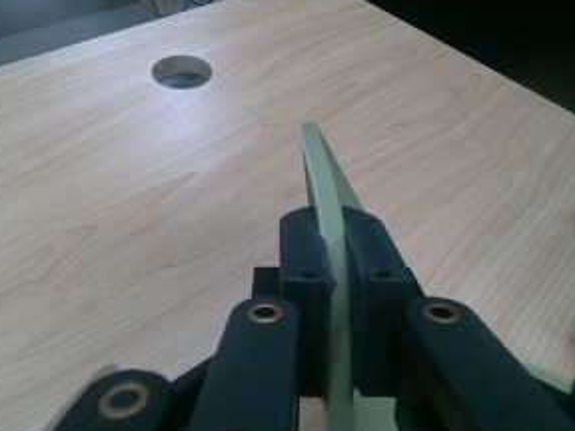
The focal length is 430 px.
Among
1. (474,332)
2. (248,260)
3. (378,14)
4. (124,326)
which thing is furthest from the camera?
(378,14)

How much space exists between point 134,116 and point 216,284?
0.514 ft

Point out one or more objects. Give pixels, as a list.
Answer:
- thin plate (320,168)

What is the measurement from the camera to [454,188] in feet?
1.027

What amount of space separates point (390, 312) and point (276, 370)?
0.029m

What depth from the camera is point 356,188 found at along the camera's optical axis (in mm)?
302

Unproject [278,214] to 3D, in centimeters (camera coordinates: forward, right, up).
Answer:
(27.8, -0.6, 0.1)

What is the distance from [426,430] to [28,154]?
0.300 m

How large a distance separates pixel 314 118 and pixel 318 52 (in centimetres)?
10.0

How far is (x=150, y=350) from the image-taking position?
213mm

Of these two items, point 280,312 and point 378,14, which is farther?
point 378,14

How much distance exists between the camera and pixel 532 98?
401 mm

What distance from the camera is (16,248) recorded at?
9.43 inches

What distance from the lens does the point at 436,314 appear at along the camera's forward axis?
7.4 cm

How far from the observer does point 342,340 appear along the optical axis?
0.279 feet

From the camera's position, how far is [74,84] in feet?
1.103

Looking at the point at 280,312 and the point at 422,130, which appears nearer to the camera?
the point at 280,312

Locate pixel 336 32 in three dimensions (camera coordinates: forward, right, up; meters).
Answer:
(0.436, 0.049, 0.183)
